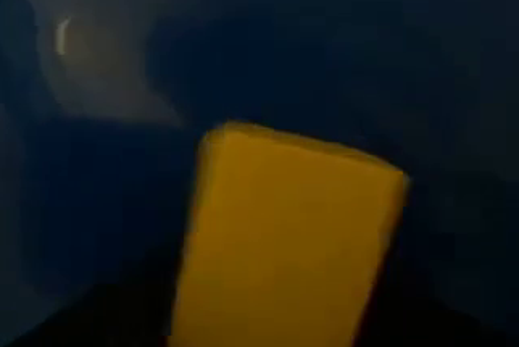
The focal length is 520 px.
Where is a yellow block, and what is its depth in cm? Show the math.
Location: (298, 197)
Opposite edges: (177, 295), (354, 331)
Size in the image = sqrt((354 - 177)^2 + (331 - 295)^2) = 181 px
Actual size ≈ 3.0 cm
Distance from the camera = focal length * actual size / size in the image = 520 * 3.0 / 181 = 8.6 cm
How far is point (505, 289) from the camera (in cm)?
10.6
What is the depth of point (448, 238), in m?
0.104
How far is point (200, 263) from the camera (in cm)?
8.6
